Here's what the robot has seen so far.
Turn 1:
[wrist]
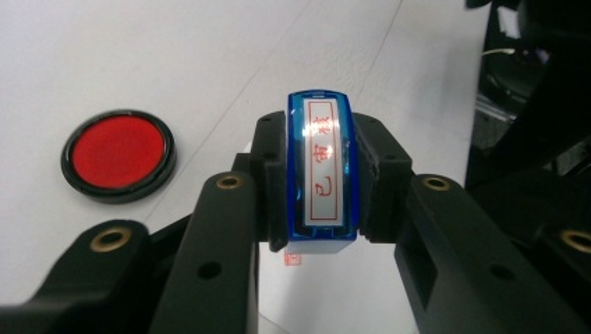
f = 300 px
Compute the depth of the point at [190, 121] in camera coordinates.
approx. 23.0 cm
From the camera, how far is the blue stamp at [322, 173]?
approx. 9.4 cm
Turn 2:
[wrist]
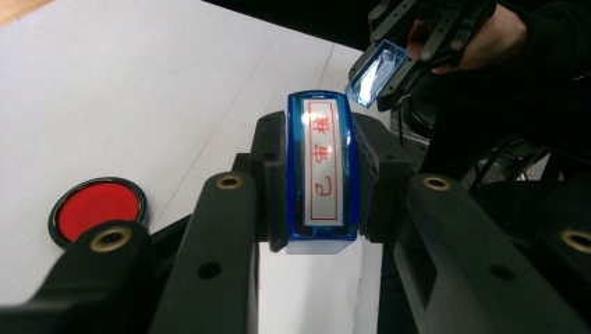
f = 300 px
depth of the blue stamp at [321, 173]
approx. 9.6 cm
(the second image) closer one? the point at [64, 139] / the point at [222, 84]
the point at [64, 139]
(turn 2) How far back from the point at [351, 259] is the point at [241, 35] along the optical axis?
approx. 20.3 cm
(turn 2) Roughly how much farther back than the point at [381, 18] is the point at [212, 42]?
approx. 19.8 cm
